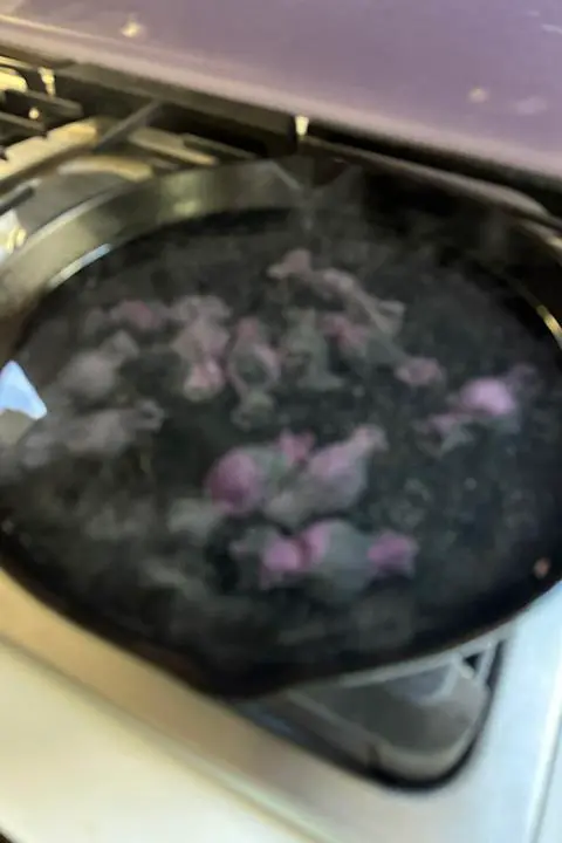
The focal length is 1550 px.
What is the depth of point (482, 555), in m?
0.660
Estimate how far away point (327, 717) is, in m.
0.625
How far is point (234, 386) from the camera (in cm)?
75.1
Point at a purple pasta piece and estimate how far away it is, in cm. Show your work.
Pixel: (328, 479)
Edge pixels: (274, 521), (384, 434)
Size in the image = sqrt((384 - 274)**2 + (521 - 434)**2) = 140 px
Physical size ~ 6.3 cm
Depth = focal length * physical size / size in the image = 1550 * 6.3 / 140 = 69.8 cm
